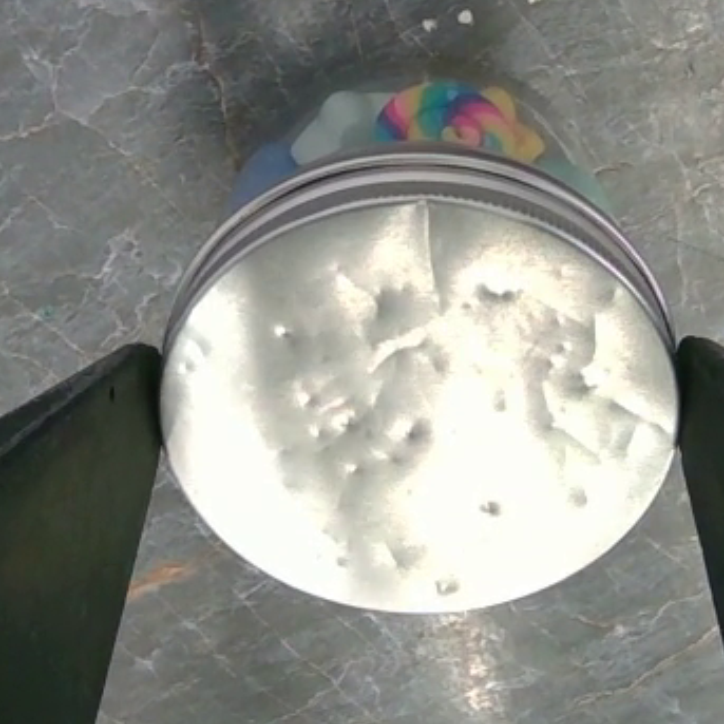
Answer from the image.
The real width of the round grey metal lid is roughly 7.7 centimetres.
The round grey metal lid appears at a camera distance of 13.6 centimetres.
